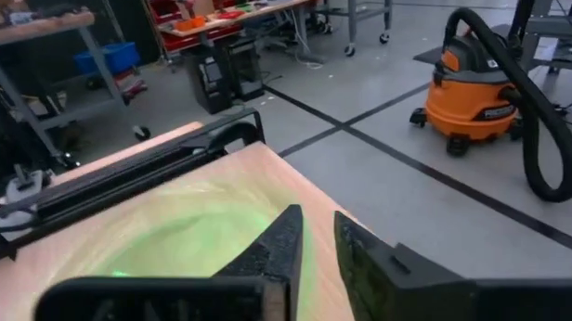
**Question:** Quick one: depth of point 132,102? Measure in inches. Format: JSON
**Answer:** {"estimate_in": 120.4}

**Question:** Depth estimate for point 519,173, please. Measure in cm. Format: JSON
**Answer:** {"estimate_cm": 150.3}

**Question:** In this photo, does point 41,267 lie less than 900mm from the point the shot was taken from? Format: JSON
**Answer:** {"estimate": true}

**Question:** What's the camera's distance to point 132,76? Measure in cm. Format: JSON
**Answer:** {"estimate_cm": 328.1}

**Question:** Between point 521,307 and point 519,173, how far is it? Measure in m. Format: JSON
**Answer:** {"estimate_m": 1.865}

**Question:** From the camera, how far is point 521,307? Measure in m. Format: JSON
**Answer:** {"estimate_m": 0.035}

